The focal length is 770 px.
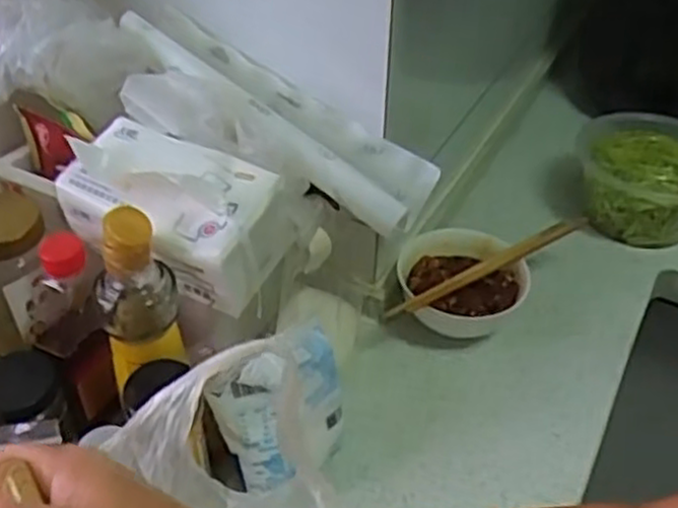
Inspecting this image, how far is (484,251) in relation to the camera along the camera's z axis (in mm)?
801

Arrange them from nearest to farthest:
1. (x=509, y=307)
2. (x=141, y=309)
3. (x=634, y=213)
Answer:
(x=141, y=309) → (x=509, y=307) → (x=634, y=213)

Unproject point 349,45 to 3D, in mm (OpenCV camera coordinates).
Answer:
(10, -191, 694)

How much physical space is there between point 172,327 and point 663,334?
633mm

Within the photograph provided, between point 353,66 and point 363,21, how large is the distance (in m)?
0.060

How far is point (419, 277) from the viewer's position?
768 millimetres

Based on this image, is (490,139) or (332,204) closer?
(332,204)

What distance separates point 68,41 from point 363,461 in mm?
436

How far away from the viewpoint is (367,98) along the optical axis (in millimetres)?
743

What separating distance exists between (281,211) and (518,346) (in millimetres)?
319

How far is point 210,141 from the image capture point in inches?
23.70

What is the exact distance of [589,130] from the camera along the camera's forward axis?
0.911m

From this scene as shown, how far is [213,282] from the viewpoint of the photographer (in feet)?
1.810

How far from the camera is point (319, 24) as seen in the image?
679mm

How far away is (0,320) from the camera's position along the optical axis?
64.5 cm

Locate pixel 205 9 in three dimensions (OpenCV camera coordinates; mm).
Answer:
(-124, -227, 698)

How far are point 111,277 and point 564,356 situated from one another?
45.5 centimetres

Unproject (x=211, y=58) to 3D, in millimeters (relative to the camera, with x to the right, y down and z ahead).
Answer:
(-117, -179, 692)

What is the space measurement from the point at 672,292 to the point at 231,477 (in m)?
0.545

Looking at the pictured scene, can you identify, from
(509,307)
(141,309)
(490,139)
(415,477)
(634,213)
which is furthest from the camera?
(490,139)

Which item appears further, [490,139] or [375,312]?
[490,139]

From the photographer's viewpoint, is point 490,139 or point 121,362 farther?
point 490,139

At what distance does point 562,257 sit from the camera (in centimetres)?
87.9
